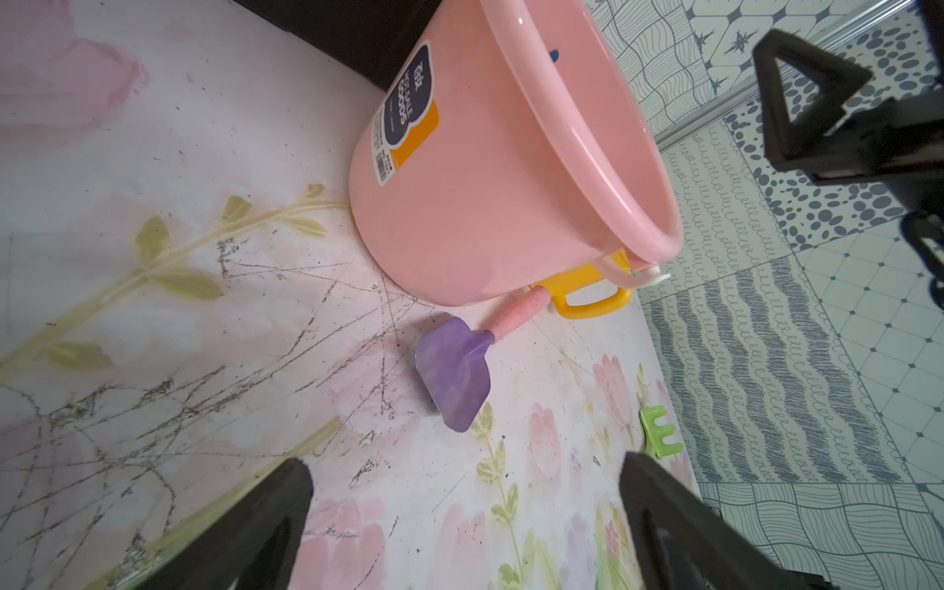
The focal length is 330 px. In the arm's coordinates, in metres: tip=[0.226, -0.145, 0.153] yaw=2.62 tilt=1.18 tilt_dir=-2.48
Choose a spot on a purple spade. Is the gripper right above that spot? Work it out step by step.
Purple spade: pixel (450, 349)
Spot straight below the gripper: (298, 491)
Gap right in the image ~ 0.095 m
Gap up in the image ~ 0.100 m
Image right, in the arm's axes = (cos(yaw), sin(yaw)) = (cos(2.62), sin(2.62)) = (-0.867, 0.498)
Image up, in the arm's axes = (-sin(yaw), cos(yaw)) = (-0.498, -0.867)
Move = gap right * image right + gap up * image up = 0.095 * (-0.867, 0.498) + 0.100 * (-0.498, -0.867) = (-0.132, -0.039) m
Target = tip + move = (0.226, -0.145) + (-0.132, -0.039) = (0.094, -0.184) m
Distance to move = sqrt((-0.132)**2 + (-0.039)**2) = 0.138 m
Lined up (within 0.02 m)? 0.138 >= 0.02, so no
